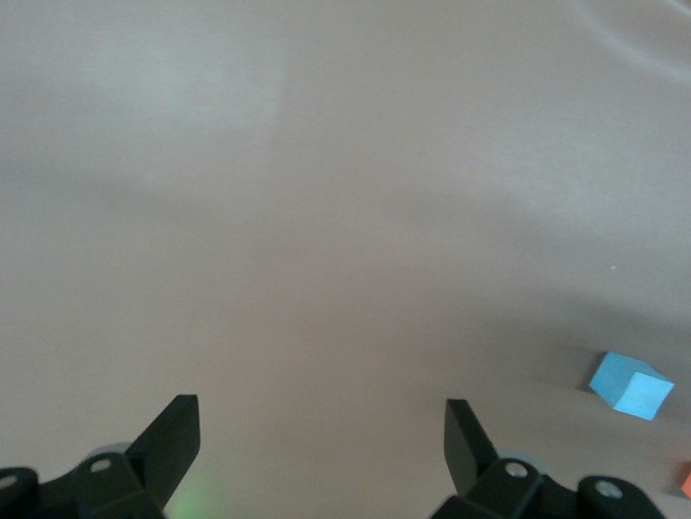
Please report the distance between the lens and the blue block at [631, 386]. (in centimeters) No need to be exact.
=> It's 55 cm away.
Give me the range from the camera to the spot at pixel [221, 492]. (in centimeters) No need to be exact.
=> Its depth is about 67 cm.
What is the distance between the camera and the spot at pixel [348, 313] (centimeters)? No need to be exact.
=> I'd estimate 58 cm.
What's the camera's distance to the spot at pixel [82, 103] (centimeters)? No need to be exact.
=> Roughly 50 cm from the viewpoint.
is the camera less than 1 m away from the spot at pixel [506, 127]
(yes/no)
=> Yes.
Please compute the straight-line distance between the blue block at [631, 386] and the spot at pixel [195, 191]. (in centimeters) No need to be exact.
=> About 62 cm, straight-line.
